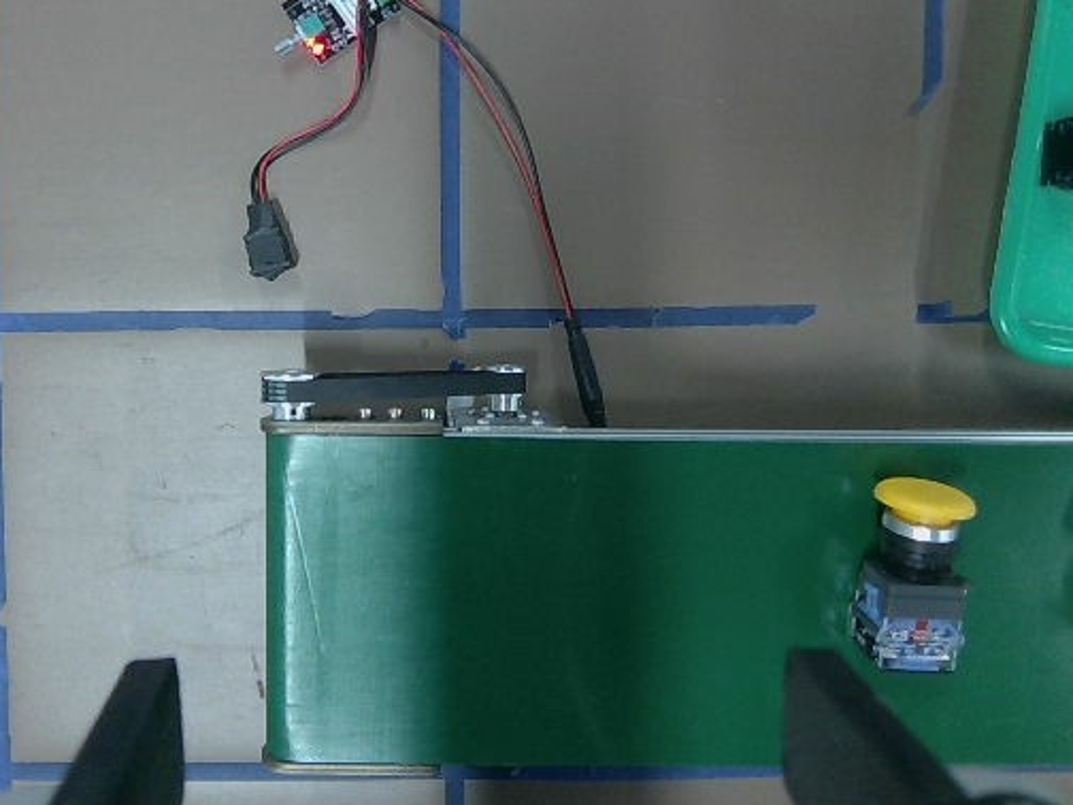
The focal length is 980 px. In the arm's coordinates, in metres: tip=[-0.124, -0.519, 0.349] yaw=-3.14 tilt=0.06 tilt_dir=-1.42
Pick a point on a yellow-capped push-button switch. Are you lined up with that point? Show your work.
Yellow-capped push-button switch: pixel (925, 503)
Going straight down, the gripper lands at: (431, 420)
Error right in the picture ≈ 0.211 m
Error up in the picture ≈ -0.034 m
Picture right, in the arm's axes = (cos(yaw), sin(yaw)) = (cos(-3.14), sin(-3.14)) = (-1.000, -0.002)
Picture up, in the arm's axes = (-sin(yaw), cos(yaw)) = (0.002, -1.000)
Move = error right × picture right + error up × picture up = 0.211 × (-1.000, -0.002) + (-0.034) × (0.002, -1.000) = (-0.211, 0.034) m
Target = tip + move = (-0.124, -0.519) + (-0.211, 0.034) = (-0.335, -0.485) m
Length of the move = √((-0.211)² + 0.034²) = 0.214 m
Lined up (within 0.02 m)? 0.214 ≥ 0.02, so no
